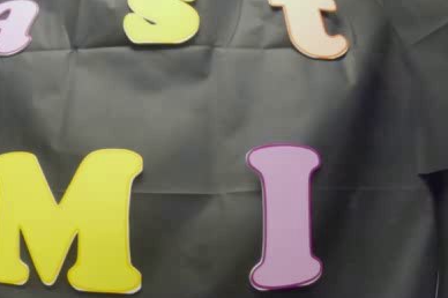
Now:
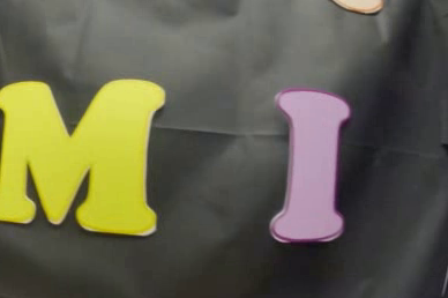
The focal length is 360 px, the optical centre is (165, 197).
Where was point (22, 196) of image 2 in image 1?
[16, 260]
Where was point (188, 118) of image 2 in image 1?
[166, 181]
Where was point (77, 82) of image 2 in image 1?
[63, 152]
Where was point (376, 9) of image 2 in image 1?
[343, 53]
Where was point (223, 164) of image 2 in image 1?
[201, 222]
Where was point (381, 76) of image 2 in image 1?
[351, 120]
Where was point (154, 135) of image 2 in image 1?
[134, 201]
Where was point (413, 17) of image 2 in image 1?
[382, 54]
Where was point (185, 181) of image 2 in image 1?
[167, 241]
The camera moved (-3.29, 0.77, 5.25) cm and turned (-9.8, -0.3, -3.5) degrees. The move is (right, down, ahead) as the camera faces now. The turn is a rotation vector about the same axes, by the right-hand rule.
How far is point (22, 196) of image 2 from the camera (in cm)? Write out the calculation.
In image 1: (16, 260)
Lens distortion: too large to triangulate
Depth by eye ≈ 71.6 cm
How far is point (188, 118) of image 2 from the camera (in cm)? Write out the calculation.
In image 1: (166, 181)
Lens distortion: too large to triangulate
Depth by eye ≈ 70.4 cm
